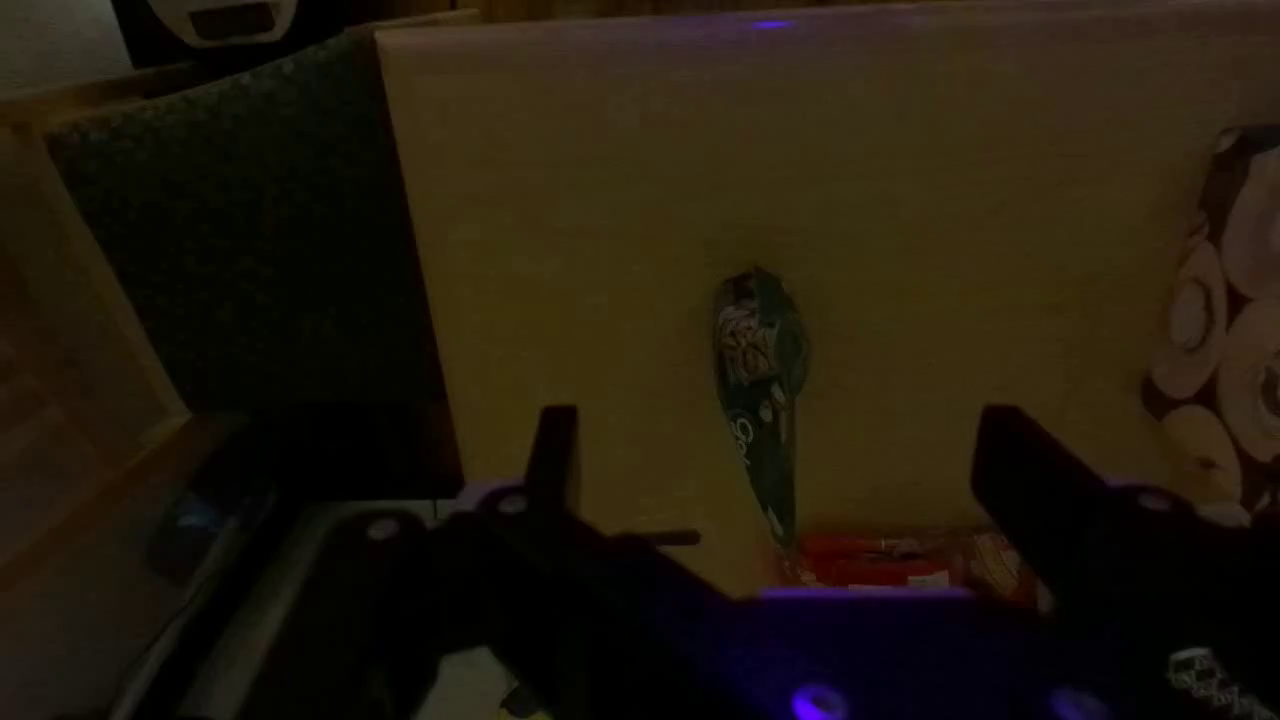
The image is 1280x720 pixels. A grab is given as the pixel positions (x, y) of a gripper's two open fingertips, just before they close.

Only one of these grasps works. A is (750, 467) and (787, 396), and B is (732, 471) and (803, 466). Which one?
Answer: B

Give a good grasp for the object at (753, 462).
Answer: [[724, 431], [813, 434]]

